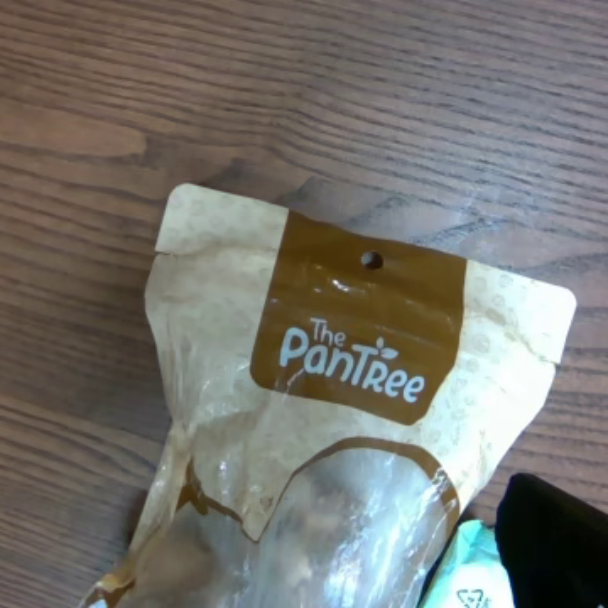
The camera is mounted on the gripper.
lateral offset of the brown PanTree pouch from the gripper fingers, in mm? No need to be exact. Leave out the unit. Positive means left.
-43
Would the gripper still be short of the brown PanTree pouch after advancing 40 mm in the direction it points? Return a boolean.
True
